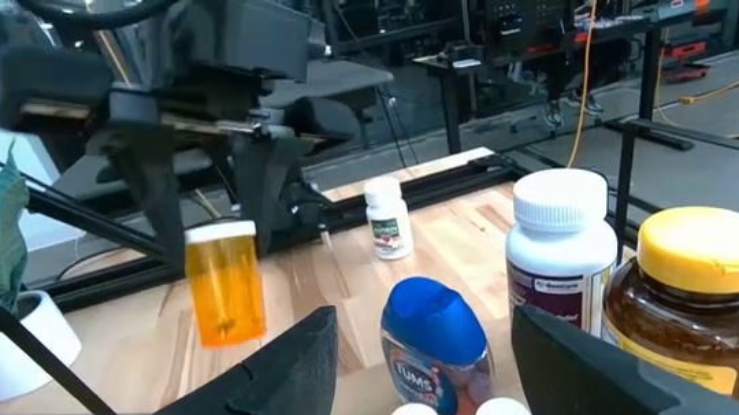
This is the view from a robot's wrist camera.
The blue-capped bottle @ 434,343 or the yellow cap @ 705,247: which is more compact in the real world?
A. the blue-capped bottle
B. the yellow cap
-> B.
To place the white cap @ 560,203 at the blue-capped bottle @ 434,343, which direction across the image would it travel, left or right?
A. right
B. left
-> B.
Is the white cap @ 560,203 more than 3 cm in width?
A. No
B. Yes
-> B.
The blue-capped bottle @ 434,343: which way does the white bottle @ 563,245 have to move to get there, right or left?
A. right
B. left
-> B.
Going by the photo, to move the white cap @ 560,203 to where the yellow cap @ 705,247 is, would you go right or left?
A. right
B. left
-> A.
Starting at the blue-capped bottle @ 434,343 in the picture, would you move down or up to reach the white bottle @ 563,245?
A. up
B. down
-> A.
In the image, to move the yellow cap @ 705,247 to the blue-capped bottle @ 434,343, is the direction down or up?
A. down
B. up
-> A.
